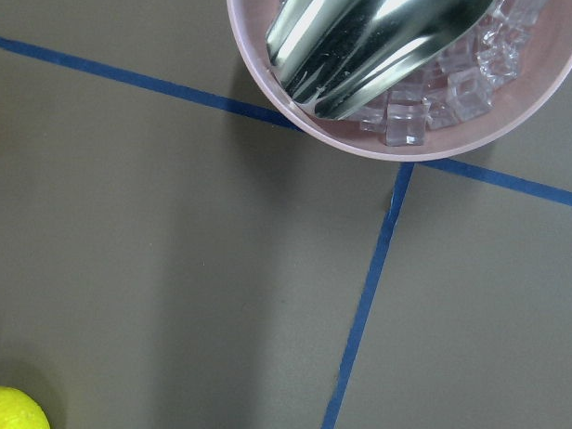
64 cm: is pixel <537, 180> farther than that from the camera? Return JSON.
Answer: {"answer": false}
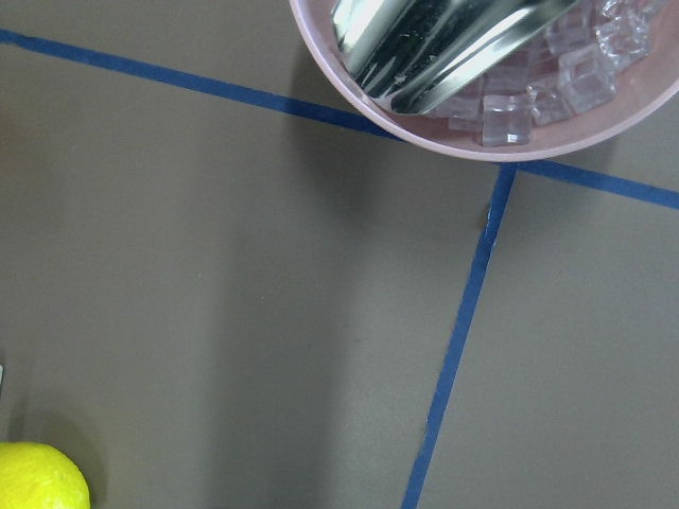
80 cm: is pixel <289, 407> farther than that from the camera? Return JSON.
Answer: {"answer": false}
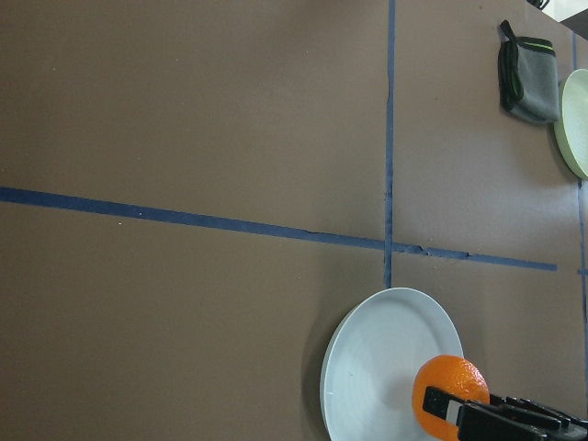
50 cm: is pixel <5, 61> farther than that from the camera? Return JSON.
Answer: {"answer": false}
